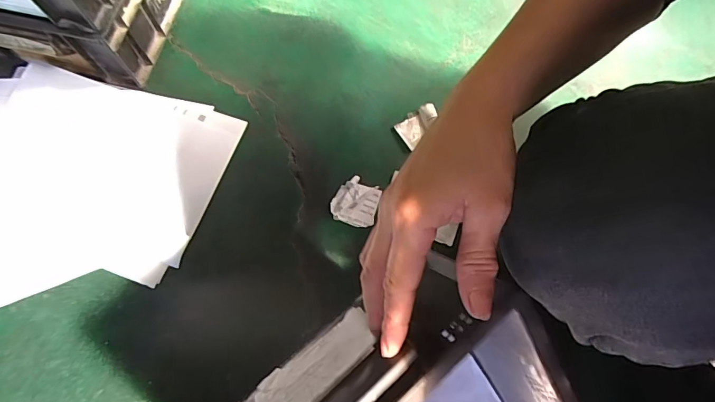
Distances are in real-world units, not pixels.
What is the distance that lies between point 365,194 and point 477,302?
362 mm

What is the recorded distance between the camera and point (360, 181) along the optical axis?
1.844 ft

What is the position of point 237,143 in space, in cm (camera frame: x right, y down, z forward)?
(-16.8, -8.1, 57.5)

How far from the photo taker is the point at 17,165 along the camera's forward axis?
0.57 metres

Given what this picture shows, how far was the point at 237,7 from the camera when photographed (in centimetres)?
65.3

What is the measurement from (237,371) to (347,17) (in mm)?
534

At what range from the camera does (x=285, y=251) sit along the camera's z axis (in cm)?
53.6

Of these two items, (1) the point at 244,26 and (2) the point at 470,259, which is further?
(1) the point at 244,26

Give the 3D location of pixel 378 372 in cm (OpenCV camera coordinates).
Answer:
(1.2, 9.5, 22.9)

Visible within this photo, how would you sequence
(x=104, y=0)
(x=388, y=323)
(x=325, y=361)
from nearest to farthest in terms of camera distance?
(x=388, y=323)
(x=325, y=361)
(x=104, y=0)

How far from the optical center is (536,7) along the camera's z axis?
251 mm

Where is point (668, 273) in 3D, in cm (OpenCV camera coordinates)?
(11.2, 2.6, 14.8)

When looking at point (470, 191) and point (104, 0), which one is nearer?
point (470, 191)

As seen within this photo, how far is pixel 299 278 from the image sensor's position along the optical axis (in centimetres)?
52.6

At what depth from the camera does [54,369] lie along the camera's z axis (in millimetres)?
489

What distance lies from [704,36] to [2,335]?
1.06 metres

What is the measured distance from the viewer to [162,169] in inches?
21.83

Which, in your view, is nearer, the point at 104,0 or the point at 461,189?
the point at 461,189

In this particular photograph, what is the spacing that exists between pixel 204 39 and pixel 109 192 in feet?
0.88

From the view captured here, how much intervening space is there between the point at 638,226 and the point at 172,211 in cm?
51.8

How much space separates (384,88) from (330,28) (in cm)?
13.8

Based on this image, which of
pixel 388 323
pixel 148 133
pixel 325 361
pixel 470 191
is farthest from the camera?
pixel 148 133

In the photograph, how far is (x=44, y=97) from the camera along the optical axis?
0.56 metres
